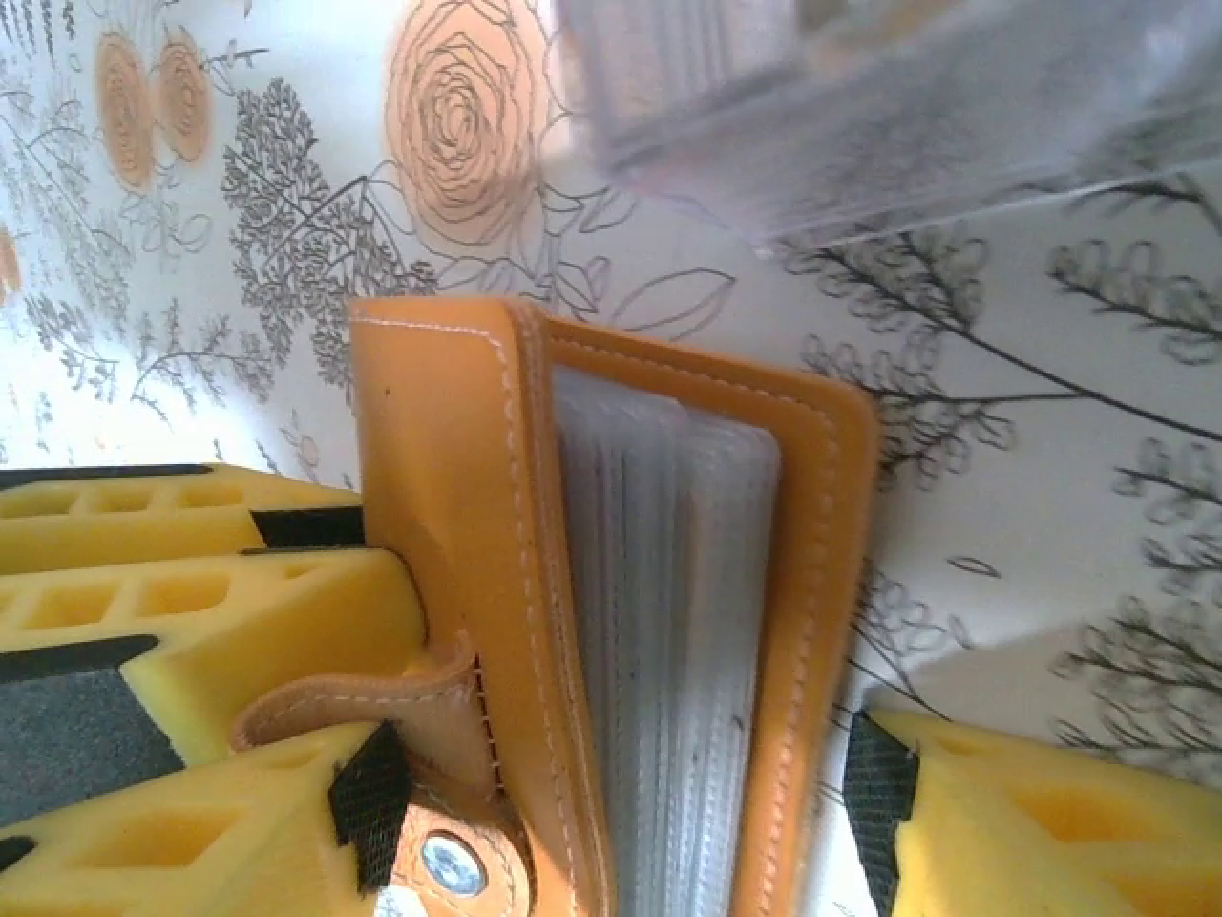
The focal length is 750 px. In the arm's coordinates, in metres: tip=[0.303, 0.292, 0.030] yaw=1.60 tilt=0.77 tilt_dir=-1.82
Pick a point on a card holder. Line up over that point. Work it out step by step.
Card holder: pixel (461, 575)
Where the gripper would land: (626, 742)
Offset right in the image ≈ -0.015 m
Offset up in the image ≈ 0.022 m
Image right, in the arm's axes = (cos(yaw), sin(yaw)) = (cos(1.60), sin(1.60)) = (-0.029, 1.000)
Image up, in the arm's axes = (-sin(yaw), cos(yaw)) = (-1.000, -0.029)
Move = offset right × image right + offset up × image up = -0.015 × (-0.029, 1.000) + 0.022 × (-1.000, -0.029) = (-0.022, -0.016) m
Goal = tip + move = (0.303, 0.292) + (-0.022, -0.016) = (0.281, 0.276) m
Length of the move = √((-0.022)² + (-0.016)²) = 0.027 m
Lined up before moving (within 0.02 m)? 0.027 ≥ 0.02, so no
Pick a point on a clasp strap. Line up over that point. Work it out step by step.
Clasp strap: pixel (411, 726)
Where the gripper would land: (626, 742)
Offset right in the image ≈ -0.018 m
Offset up in the image ≈ 0.005 m
Image right, in the arm's axes = (cos(yaw), sin(yaw)) = (cos(1.60), sin(1.60)) = (-0.029, 1.000)
Image up, in the arm's axes = (-sin(yaw), cos(yaw)) = (-1.000, -0.029)
Move = offset right × image right + offset up × image up = -0.018 × (-0.029, 1.000) + 0.005 × (-1.000, -0.029) = (-0.004, -0.018) m
Goal = tip + move = (0.303, 0.292) + (-0.004, -0.018) = (0.299, 0.274) m
Length of the move = √((-0.004)² + (-0.018)²) = 0.018 m
Lined up before moving (within 0.02 m)? 0.018 < 0.02, so yes
